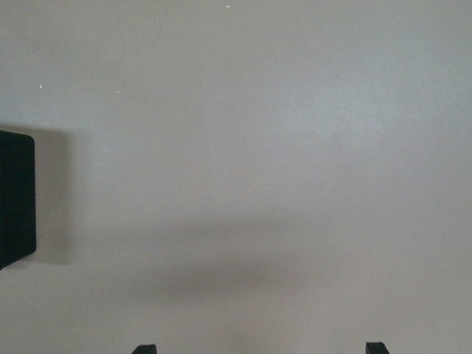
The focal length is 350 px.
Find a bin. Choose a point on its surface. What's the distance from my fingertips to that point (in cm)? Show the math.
Where the fingertips would meet: pixel (262, 348), depth ~ 16.4 cm
Bin: pixel (12, 202), depth ~ 58.7 cm
Forward = object depth - fingertip depth = 58.7 - 16.4 = 42.3 cm
Right of the fingertips ~ -44.7 cm
Down from the fingertips ~ -9.0 cm
Straight-line distance = sqrt(forward**2 + right**2 + down**2) = sqrt(42.3**2 + (-44.7)**2 + (-9.0)**2) = 62.2 cm
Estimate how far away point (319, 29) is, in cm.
59.5
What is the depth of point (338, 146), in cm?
62.6
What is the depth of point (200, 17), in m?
0.599
